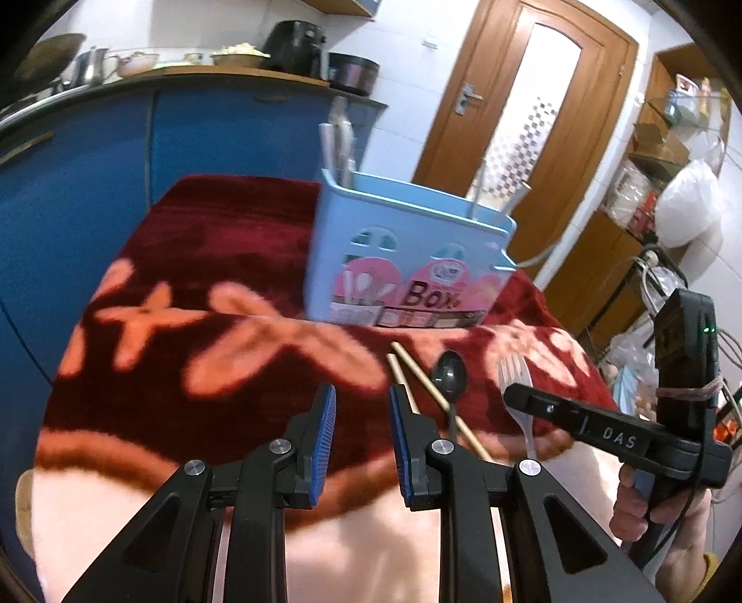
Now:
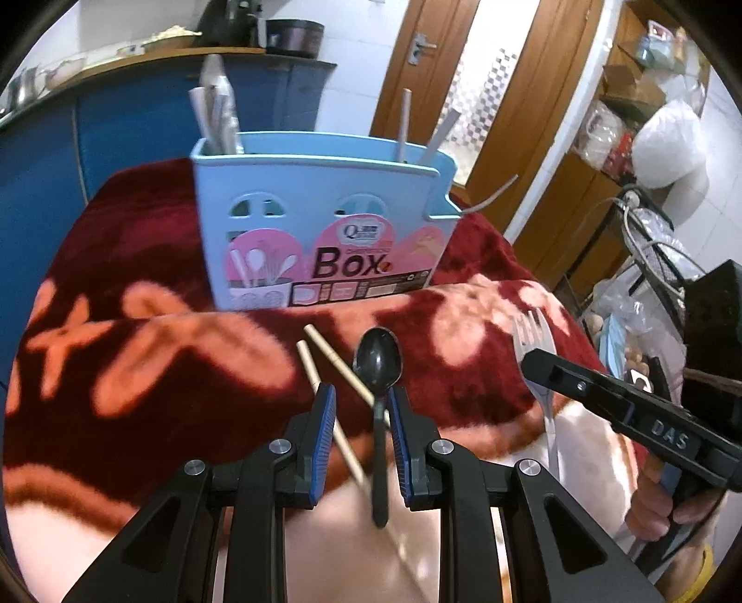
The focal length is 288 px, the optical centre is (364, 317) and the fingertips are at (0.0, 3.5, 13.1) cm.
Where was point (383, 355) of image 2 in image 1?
[455, 372]
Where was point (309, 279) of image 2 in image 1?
[398, 305]
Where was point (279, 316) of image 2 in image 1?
[368, 332]
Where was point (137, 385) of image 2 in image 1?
[237, 371]
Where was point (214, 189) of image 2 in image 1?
[343, 217]
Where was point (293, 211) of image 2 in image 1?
[402, 248]
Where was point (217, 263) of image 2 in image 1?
[325, 279]
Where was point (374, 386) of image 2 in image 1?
[449, 396]
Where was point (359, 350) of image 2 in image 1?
[436, 366]
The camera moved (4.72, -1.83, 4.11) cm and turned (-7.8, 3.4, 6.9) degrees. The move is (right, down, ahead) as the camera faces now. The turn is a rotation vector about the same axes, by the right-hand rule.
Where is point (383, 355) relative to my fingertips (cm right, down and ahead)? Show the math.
In image 1: (455, 372)
Lens distortion: too large to triangulate
Depth by eye ≈ 17.4 cm
Right of the camera = (x - centre x) · depth / focal length = (383 - 364) · 17.4 / 288 = 1.1 cm
Down from the camera = (y - centre y) · depth / focal length = (355 - 317) · 17.4 / 288 = 2.3 cm
From the fingertips = (right, down, depth) - fingertips = (1.1, 2.3, 17.4) - (0.0, 3.5, 13.1) = (1.1, -1.2, 4.3) cm
Between the fingers? no
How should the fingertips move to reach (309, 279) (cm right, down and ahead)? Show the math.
In image 1: (398, 305)
Lens distortion: small
Without the rotation = (398, 305) rotated by (7.8, -3.4, -6.9) degrees = (377, 262)
Parallax in x = 377 - 309 = 68 px
Pixels from centre = 377 - 364 = 13 px
Depth = (focal length · move right - pixels from centre · move ahead) / parallax = (288 · 4.72 - 13 · 4.11) / 68 = (1359.36 - 53.43) / 68 = 1305.93 / 68 = 19.2 cm
Right of the camera = (x - centre x) · depth / focal length = (309 - 364) · 19.2 / 288 = -3.7 cm
Down from the camera = (y - centre y) · depth / focal length = (279 - 317) · 19.2 / 288 = -2.5 cm
From the fingertips = (right, down, depth) - fingertips = (-3.7, -2.5, 19.2) - (0.0, 3.5, 13.1) = (-3.7, -6.0, 6.1) cm
Between the fingers? no
